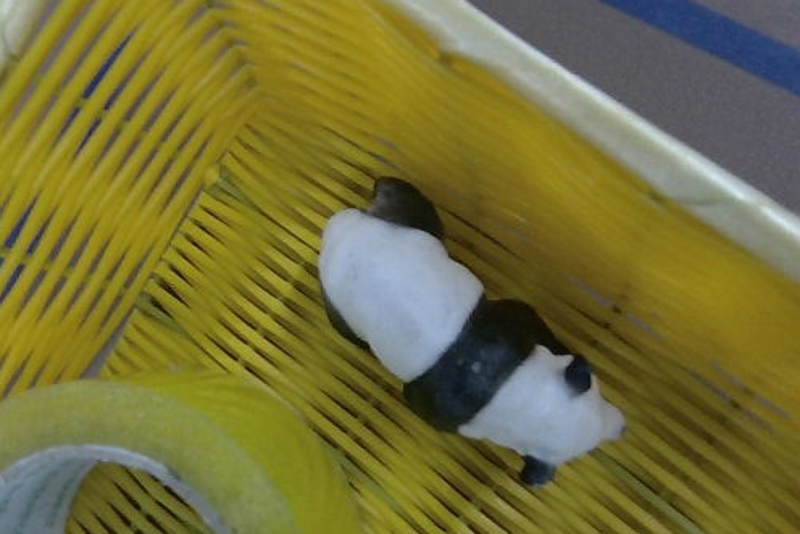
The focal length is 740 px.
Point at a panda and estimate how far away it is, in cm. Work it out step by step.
Position in the image: (486, 375)
Edge pixels: (333, 216), (572, 458)
Size in pixels = sqrt((572 - 333)^2 + (458 - 216)^2) = 340 px
Physical size: about 7.8 cm
Depth = focal length * physical size / size in pixels = 740 * 7.8 / 340 = 17.0 cm
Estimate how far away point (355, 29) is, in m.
0.163
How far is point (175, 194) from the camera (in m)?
0.213
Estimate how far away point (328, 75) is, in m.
0.187
